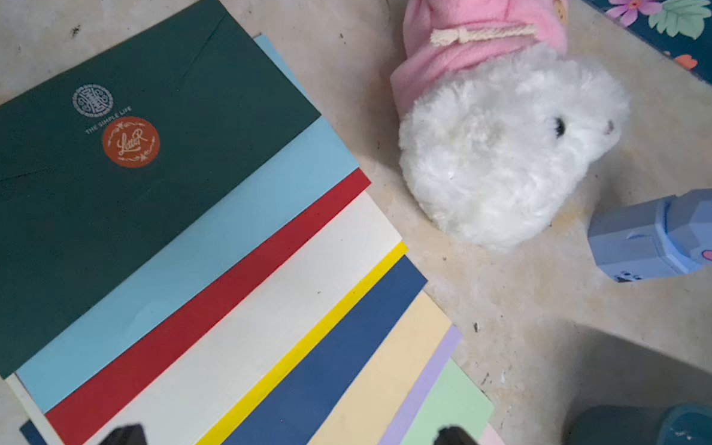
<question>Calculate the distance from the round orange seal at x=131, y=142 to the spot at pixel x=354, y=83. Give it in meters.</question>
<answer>0.167 meters.</answer>
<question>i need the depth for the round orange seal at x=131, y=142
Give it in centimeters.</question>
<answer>21.9 centimeters.</answer>
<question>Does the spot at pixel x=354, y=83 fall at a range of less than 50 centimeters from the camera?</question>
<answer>Yes.</answer>
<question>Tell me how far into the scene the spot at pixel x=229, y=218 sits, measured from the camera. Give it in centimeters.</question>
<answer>23.8 centimeters.</answer>
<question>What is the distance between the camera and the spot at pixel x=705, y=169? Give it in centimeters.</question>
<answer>53.7 centimeters.</answer>
